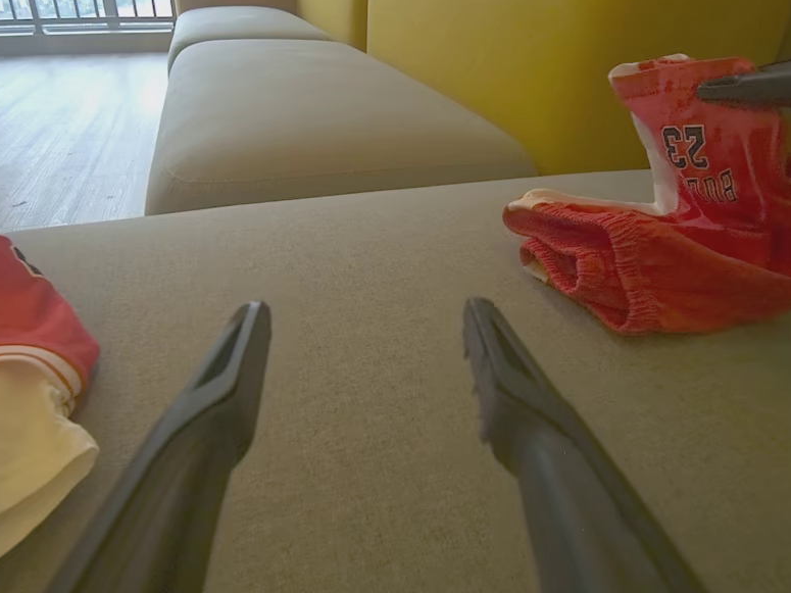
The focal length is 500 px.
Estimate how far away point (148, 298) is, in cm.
32.2
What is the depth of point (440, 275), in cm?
34.9
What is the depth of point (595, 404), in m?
0.256
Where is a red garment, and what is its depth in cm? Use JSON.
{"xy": [701, 261], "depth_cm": 27.6}
